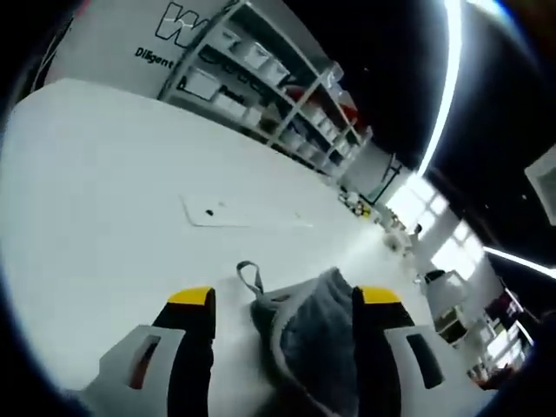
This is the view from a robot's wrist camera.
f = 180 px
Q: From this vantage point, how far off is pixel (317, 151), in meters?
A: 3.550
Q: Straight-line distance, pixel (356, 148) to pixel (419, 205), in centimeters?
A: 261.9
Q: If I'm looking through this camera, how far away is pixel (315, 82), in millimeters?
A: 2015
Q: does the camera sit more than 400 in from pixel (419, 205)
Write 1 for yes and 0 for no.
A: 0
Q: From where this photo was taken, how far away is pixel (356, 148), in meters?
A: 4.605
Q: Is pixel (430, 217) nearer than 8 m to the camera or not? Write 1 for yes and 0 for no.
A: 1
